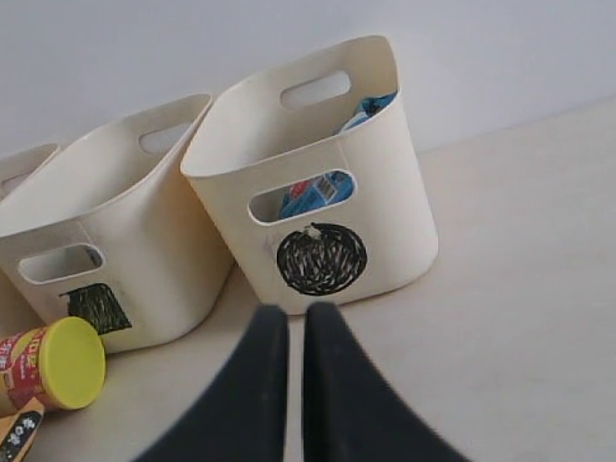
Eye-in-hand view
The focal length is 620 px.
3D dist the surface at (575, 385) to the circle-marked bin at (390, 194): 168 mm
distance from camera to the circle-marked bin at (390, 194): 451 mm
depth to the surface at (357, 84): 629 mm
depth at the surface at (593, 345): 380 mm
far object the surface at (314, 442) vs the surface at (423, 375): the surface at (423, 375)
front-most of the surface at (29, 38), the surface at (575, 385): the surface at (575, 385)
